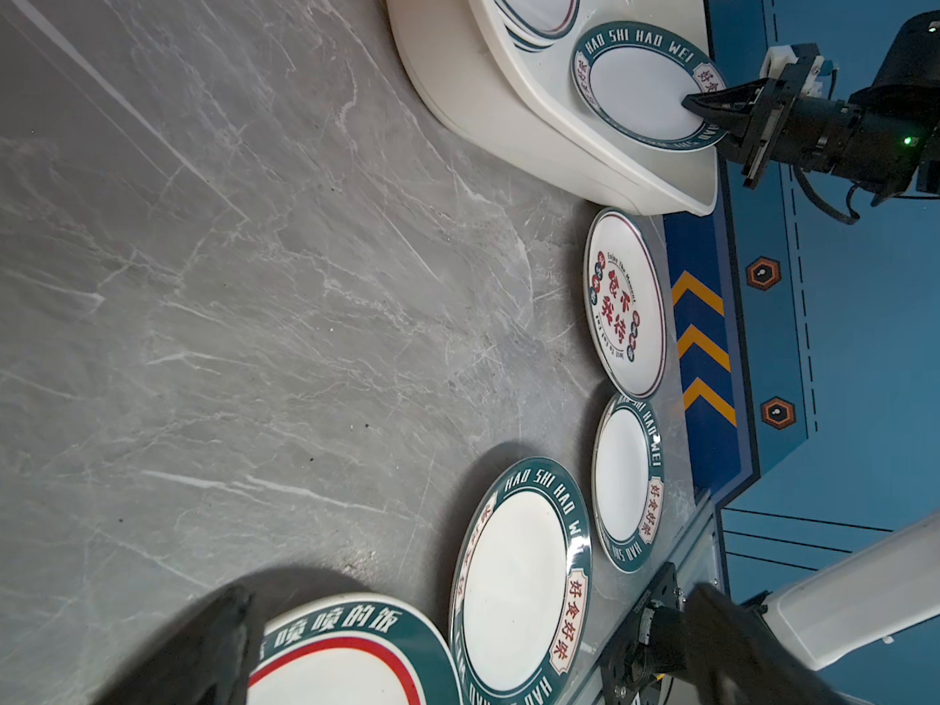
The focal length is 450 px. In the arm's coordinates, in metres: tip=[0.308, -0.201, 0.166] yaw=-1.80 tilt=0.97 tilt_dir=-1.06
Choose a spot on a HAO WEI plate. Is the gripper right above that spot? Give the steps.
HAO WEI plate: pixel (626, 449)
Going straight down, the gripper lands at: (210, 513)
Error right in the picture ≈ 0.423 m
Error up in the picture ≈ 0.005 m
Picture right, in the arm's axes = (cos(yaw), sin(yaw)) = (cos(-1.80), sin(-1.80)) = (-0.227, -0.974)
Picture up, in the arm's axes = (-sin(yaw), cos(yaw)) = (0.974, -0.227)
Move = error right × picture right + error up × picture up = 0.423 × (-0.227, -0.974) + 0.005 × (0.974, -0.227) = (-0.091, -0.413) m
New position = tip + move = (0.308, -0.201) + (-0.091, -0.413) = (0.217, -0.614) m
Length of the move = √((-0.091)² + (-0.413)²) = 0.423 m
Lined up (within 0.02 m)? 0.423 ≥ 0.02, so no
